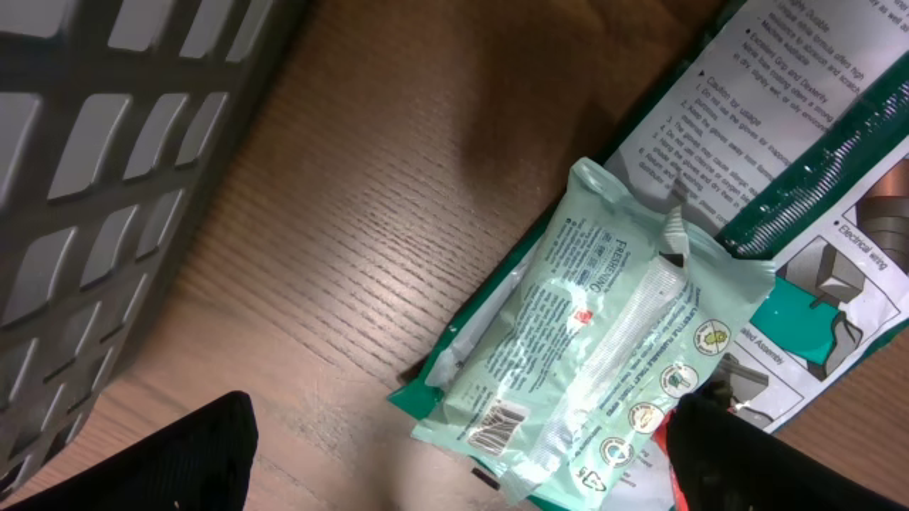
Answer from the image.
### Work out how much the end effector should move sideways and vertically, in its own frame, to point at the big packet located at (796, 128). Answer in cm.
You'd move 11.8 cm right and 4.2 cm up.

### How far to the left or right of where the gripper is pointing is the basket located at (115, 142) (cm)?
Estimate: 8.0 cm left.

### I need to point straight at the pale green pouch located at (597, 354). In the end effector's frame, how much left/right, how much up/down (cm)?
It's 5.1 cm right and 3.4 cm down.

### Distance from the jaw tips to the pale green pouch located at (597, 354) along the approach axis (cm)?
That'd be 6.5 cm.

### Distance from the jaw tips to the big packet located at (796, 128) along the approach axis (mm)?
About 92 mm along the axis.

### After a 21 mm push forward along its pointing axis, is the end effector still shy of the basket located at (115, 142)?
Yep

